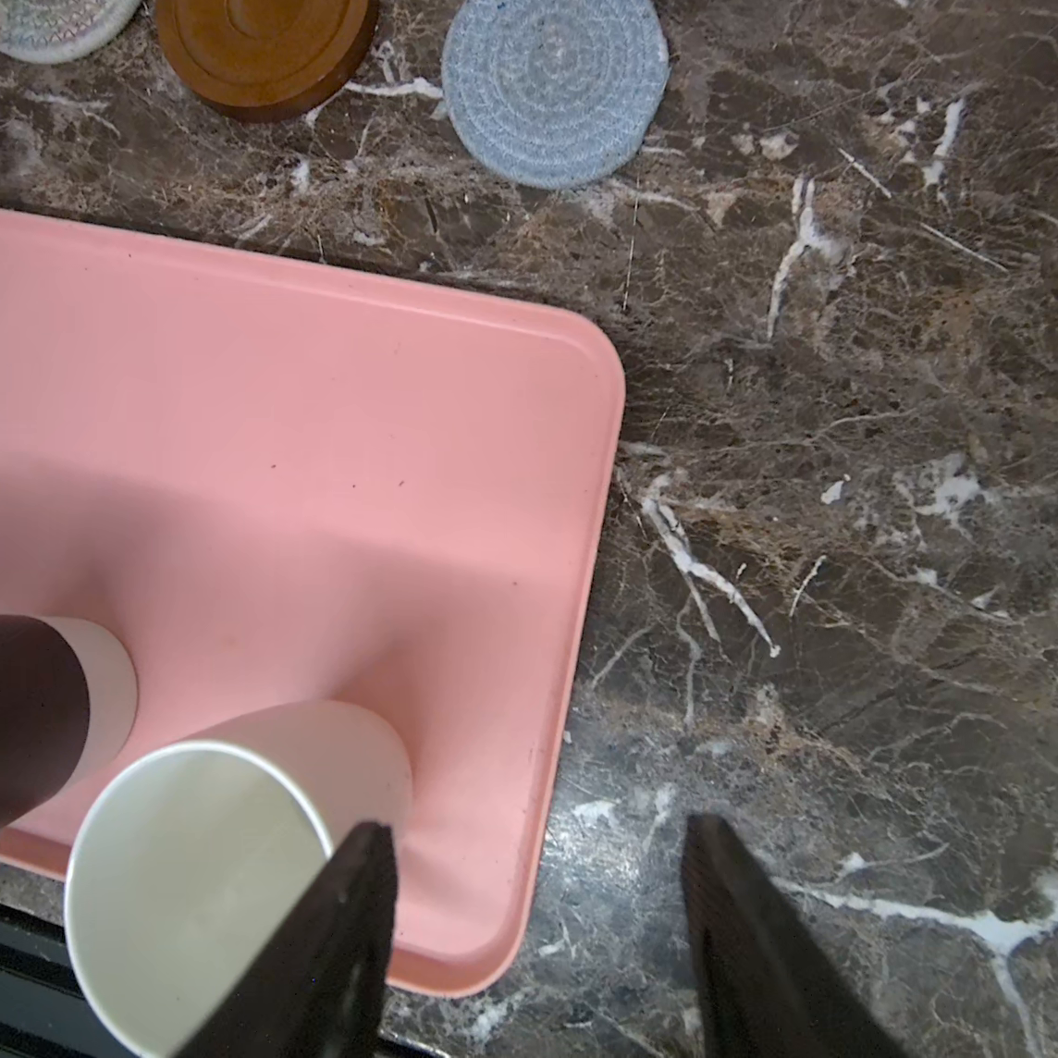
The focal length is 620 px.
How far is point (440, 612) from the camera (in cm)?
27.1
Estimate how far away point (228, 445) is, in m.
0.289
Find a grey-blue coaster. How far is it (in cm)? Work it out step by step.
Position in the image: (556, 57)
Edges: (452, 22), (655, 113)
Apparent size = √((655 - 452)² + (113 - 22)²) = 222 px
Physical size ≈ 10.6 cm
Depth = focal length · physical size / apparent size = 620 · 10.6 / 222 = 29.6 cm
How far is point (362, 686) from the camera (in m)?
0.272
